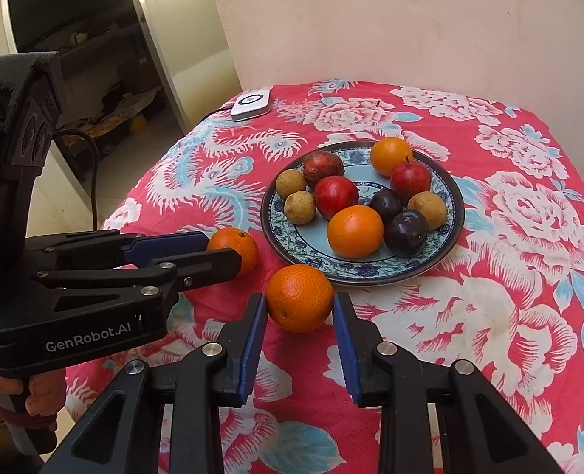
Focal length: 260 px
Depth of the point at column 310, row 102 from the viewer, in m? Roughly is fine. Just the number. 0.36
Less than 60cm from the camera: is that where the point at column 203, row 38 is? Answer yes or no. No.
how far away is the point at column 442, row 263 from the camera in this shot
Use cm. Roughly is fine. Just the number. 15
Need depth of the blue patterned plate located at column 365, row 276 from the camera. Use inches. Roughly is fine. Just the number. 6
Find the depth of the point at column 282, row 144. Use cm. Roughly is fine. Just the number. 28
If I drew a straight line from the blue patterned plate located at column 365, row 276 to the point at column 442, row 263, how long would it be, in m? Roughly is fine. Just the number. 0.05
